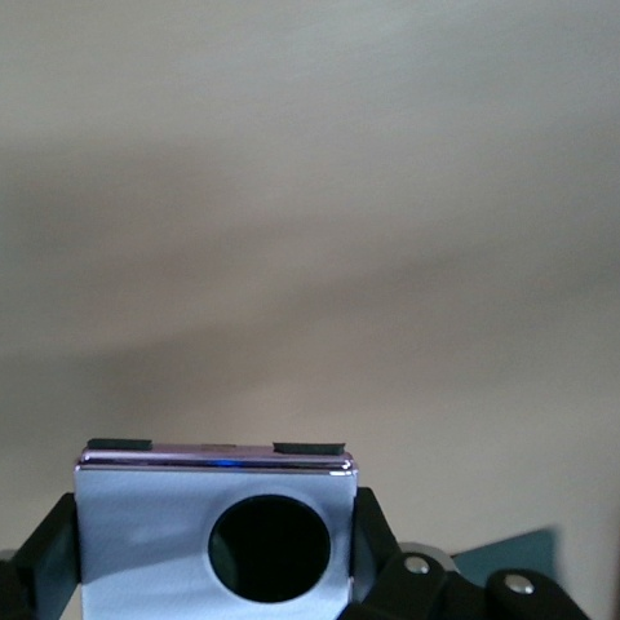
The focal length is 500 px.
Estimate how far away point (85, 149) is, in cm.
23.0
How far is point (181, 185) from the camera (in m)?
0.241
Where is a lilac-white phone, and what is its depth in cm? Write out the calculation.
Position in the image: (217, 530)
Endpoints: (79, 529), (350, 529)
Apparent size = 350 - 79 = 271 px
Real size ≈ 7.2 cm
Depth = focal length * real size / apparent size = 500 * 7.2 / 271 = 13.3 cm
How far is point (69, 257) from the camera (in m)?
0.248
